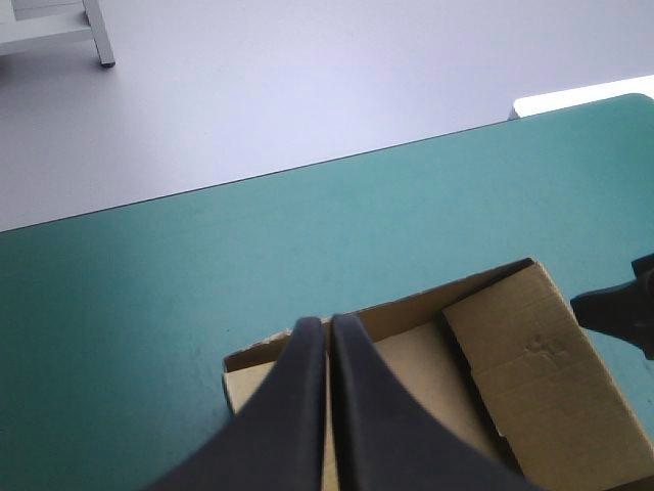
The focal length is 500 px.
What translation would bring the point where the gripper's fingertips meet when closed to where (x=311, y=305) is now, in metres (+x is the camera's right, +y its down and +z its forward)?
(-0.014, 0.055, 0.395)

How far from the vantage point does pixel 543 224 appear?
614 millimetres

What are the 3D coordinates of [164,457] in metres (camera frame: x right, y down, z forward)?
(-0.132, 0.197, 0.423)

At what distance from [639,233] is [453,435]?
0.67 metres

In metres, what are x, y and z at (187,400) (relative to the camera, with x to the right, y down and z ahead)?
(-0.120, 0.159, 0.449)

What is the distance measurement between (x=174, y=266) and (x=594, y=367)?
38.7 centimetres

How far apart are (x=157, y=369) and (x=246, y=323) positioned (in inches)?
3.51

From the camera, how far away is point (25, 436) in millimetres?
416

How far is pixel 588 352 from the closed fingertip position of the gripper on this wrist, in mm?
350

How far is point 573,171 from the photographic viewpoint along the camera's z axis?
2.206 feet

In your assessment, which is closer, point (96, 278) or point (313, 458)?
point (313, 458)

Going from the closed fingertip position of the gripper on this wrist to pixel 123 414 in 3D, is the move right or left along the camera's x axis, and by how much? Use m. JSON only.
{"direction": "left", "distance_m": 0.173}

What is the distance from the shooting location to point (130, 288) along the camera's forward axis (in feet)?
1.63

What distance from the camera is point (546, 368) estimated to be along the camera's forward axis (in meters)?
0.42

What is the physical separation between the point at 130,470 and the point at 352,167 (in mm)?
391

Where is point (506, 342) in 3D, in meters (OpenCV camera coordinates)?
(0.160, 0.107, 0.446)

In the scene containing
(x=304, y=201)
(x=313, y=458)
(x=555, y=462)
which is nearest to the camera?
(x=313, y=458)

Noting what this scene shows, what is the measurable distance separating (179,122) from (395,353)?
84.2 centimetres

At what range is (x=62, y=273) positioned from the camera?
0.50 meters

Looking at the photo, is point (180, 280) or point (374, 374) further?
point (180, 280)

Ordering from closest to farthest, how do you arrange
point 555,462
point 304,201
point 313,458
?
point 313,458
point 555,462
point 304,201

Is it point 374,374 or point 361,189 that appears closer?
point 374,374

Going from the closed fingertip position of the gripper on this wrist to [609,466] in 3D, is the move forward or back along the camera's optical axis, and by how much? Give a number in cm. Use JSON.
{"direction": "forward", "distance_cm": 25.9}

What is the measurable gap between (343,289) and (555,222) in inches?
11.20

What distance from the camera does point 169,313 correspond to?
0.49 metres

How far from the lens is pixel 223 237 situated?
54.5 cm

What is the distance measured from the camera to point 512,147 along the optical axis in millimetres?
683
